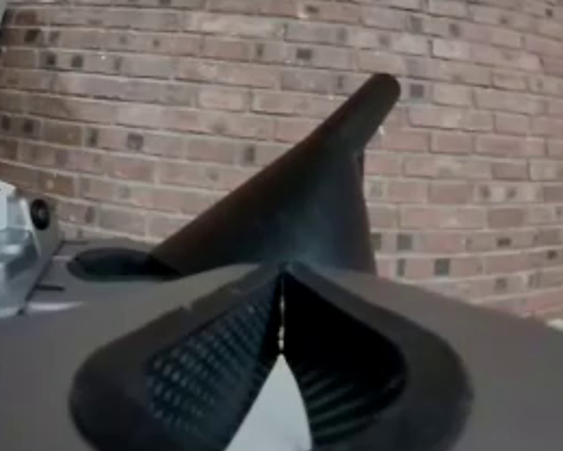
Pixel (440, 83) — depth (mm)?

695 millimetres

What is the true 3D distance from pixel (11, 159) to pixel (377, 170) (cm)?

88.6 centimetres

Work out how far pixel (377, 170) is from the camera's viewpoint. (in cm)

72.6 centimetres

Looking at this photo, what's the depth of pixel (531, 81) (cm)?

70.9 centimetres

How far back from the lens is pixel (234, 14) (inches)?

25.1 inches

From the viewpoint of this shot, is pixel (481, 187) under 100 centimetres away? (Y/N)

Y

